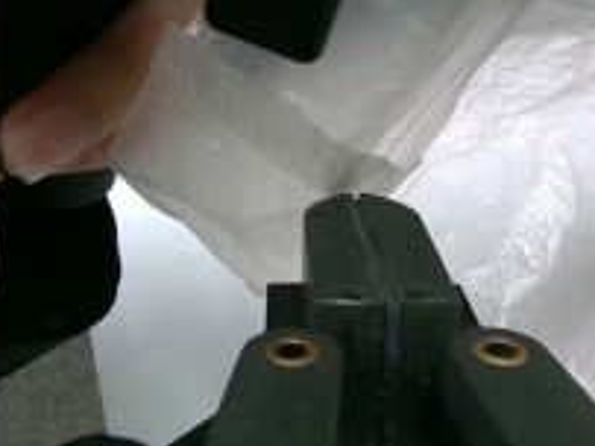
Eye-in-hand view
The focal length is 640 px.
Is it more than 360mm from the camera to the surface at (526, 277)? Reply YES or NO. NO
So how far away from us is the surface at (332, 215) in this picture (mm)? 105mm
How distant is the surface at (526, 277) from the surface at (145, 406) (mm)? 132mm
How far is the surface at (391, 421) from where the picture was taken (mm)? 80mm
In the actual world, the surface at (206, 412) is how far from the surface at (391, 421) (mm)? 135mm
